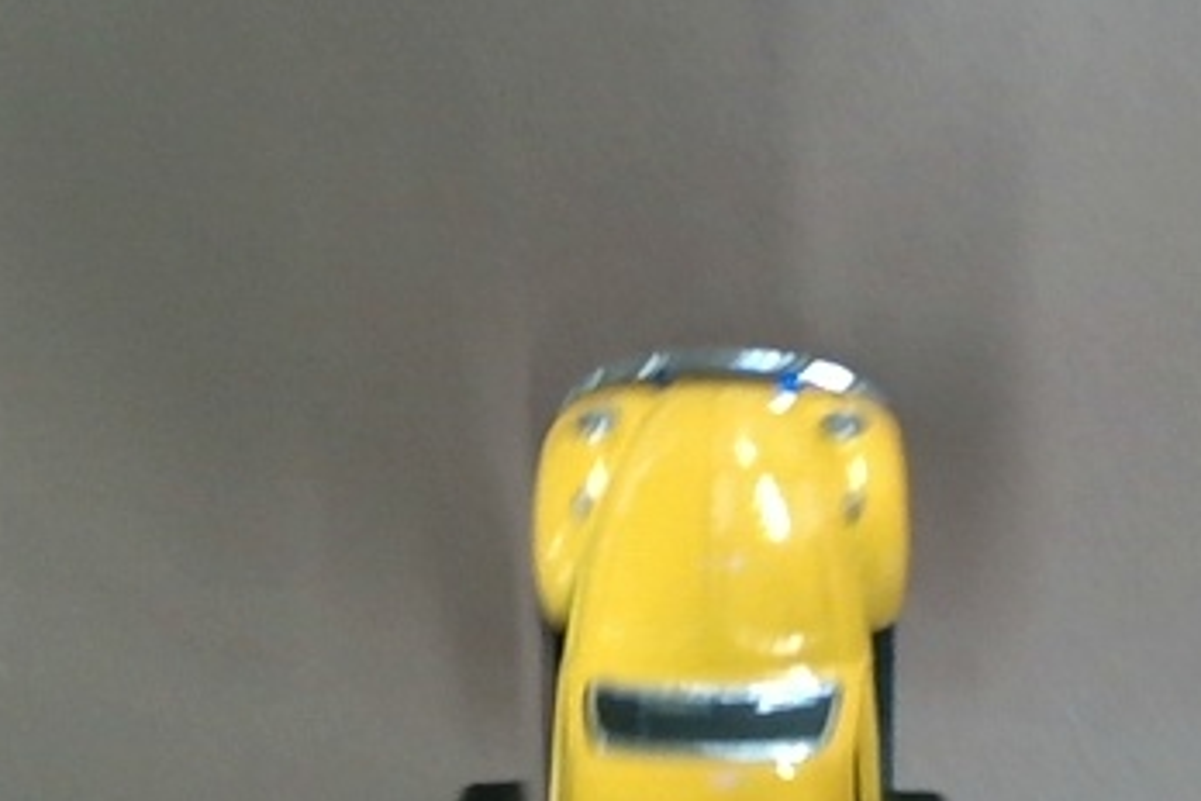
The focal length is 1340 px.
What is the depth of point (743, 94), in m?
0.176
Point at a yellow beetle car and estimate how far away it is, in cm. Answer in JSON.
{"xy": [716, 536], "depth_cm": 14.7}
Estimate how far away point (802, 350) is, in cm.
17.8
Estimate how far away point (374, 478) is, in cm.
17.9
